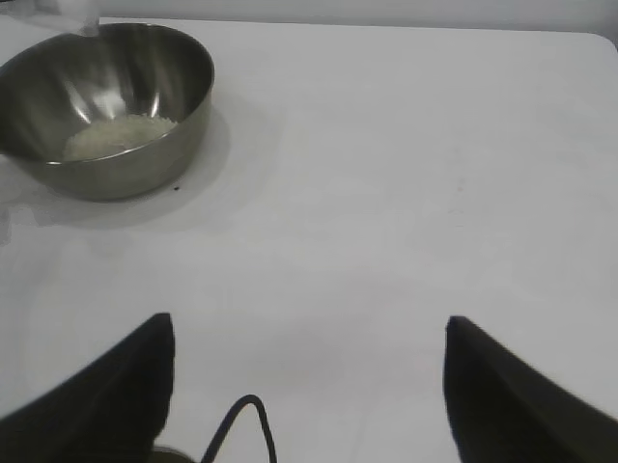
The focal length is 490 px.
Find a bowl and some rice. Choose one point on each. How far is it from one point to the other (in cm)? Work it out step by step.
Bowl: pixel (70, 82), depth ≈ 49.1 cm
Rice: pixel (103, 139), depth ≈ 49.5 cm
Offset in the image plane ≈ 6.4 cm
Depth offset = 49.5 - 49.1 = 0.4 cm
Total distance = √(offset in the image plane² + depth offset²) = √(6.4² + 0.4²) = 6.4 cm
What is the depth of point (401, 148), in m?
0.49
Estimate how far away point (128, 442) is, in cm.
9.4
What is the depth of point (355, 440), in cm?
31.3
